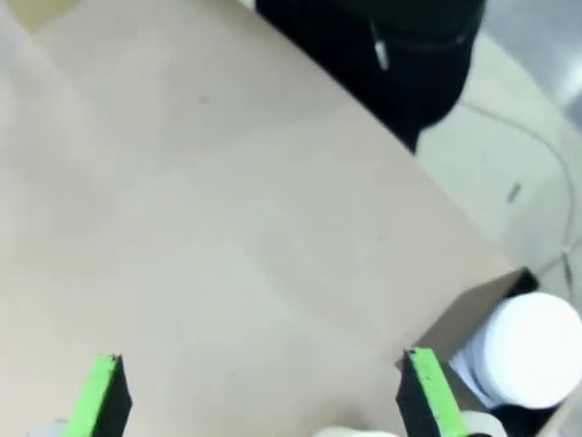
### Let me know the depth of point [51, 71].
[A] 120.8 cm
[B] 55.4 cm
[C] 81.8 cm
[B]

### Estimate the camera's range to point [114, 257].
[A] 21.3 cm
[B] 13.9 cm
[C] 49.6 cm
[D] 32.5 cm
[C]

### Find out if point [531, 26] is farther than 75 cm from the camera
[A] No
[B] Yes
[B]

